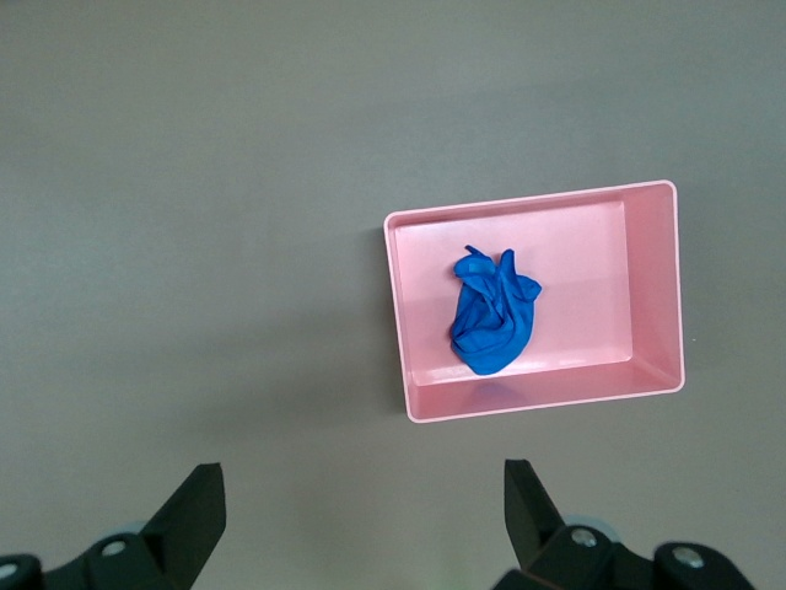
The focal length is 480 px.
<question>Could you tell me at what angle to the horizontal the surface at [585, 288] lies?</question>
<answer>approx. 1°</answer>
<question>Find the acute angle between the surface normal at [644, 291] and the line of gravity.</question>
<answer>approx. 81°</answer>
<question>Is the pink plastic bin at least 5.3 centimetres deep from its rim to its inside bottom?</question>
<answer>yes</answer>
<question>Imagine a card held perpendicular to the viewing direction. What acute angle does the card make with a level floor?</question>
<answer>approx. 8°</answer>
